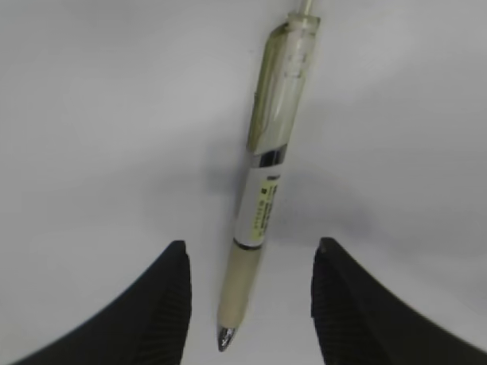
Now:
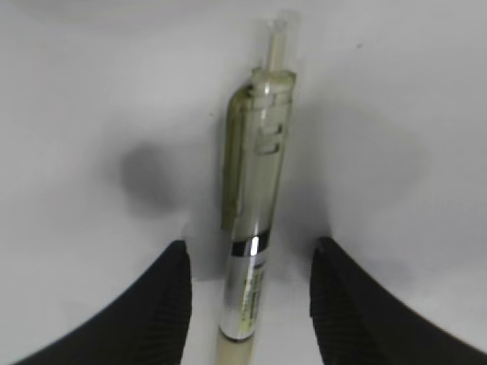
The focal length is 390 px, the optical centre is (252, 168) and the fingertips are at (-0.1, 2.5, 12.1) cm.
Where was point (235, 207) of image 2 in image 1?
[260, 125]
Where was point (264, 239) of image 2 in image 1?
[280, 155]
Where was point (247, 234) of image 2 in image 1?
[269, 147]
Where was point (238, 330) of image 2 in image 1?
[250, 237]
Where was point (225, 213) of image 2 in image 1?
[251, 137]
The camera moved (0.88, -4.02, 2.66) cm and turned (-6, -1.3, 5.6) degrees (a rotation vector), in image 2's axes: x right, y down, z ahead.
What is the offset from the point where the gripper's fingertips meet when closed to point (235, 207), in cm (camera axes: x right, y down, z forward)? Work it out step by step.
Match in image 1: (260, 125)
Lens distortion: small
Corrected for the turn = (260, 125) rotated by (6, 1.3, -5.6) degrees = (263, 82)
Parallax in y = 82 - 207 = -125 px
Pixels from centre = 82 - 168 = -86 px
Depth = (focal length * move down - pixels from centre * move ahead) / parallax = (390 * (-4.02) - (-86) * 2.66) / (-125) = (-1567.8 - (-228.76)) / (-125) = -1339.04 / (-125) = 10.7 cm
Right of the camera = (x - centre x) * depth / focal length = (235 - 252) * 10.7 / 390 = -0.5 cm
Down from the camera = (y - centre y) * depth / focal length = (207 - 168) * 10.7 / 390 = 1.1 cm
From the fingertips = (right, down, depth) - fingertips = (-0.5, 1.1, 10.7) - (-0.1, 2.5, 12.1) = (-0.4, -1.4, -1.4) cm
Between the fingers? no
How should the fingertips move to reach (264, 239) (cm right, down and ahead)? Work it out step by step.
Match in image 1: (280, 155)
Lens distortion: small
Corrected for the turn = (280, 155) rotated by (6, 1.3, -5.6) degrees = (286, 111)
Parallax in y = 111 - 239 = -128 px
Pixels from centre = 111 - 168 = -57 px
Depth = (focal length * move down - pixels from centre * move ahead) / parallax = (390 * (-4.02) - (-57) * 2.66) / (-128) = (-1567.8 - (-151.62)) / (-128) = -1416.18 / (-128) = 11.1 cm
Right of the camera = (x - centre x) * depth / focal length = (264 - 252) * 11.1 / 390 = 0.3 cm
Down from the camera = (y - centre y) * depth / focal length = (239 - 168) * 11.1 / 390 = 2.0 cm
From the fingertips = (right, down, depth) - fingertips = (0.3, 2.0, 11.1) - (-0.1, 2.5, 12.1) = (0.4, -0.5, -1.0) cm
Between the fingers? yes
